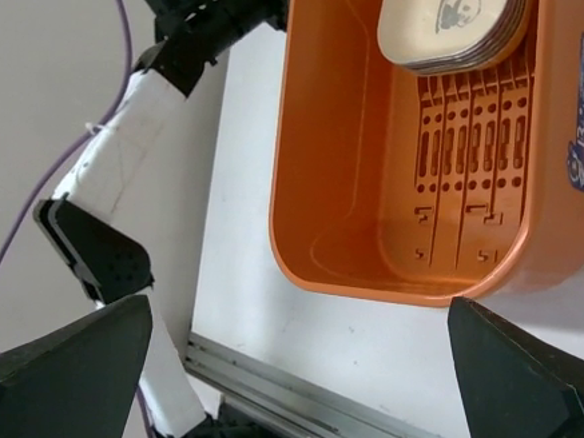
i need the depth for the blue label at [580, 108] Roughly 0.378 m from the viewpoint.
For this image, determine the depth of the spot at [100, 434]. 0.117 m.
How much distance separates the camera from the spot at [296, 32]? The camera is 0.544 m from the spot at [296, 32].
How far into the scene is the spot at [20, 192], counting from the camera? Estimated at 0.828 m.
